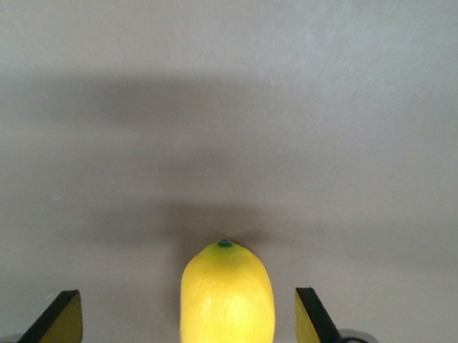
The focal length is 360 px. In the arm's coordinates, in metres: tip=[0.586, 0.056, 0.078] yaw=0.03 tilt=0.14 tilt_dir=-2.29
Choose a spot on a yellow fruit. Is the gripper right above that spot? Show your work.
Yellow fruit: pixel (227, 299)
Going straight down, the gripper lands at: (206, 222)
Offset right in the picture ≈ 0.015 m
Offset up in the picture ≈ -0.023 m
Picture right, in the arm's axes = (cos(yaw), sin(yaw)) = (cos(0.03), sin(0.03)) = (1.000, 0.030)
Picture up, in the arm's axes = (-sin(yaw), cos(yaw)) = (-0.030, 1.000)
Move = offset right · picture right + offset up · picture up = 0.015 · (1.000, 0.030) + (-0.023) · (-0.030, 1.000) = (0.016, -0.023) m
New position = tip + move = (0.586, 0.056) + (0.016, -0.023) = (0.602, 0.033) m
Length of the move = √(0.016² + (-0.023)²) = 0.028 m
Lined up (within 0.02 m)? 0.028 ≥ 0.02, so no
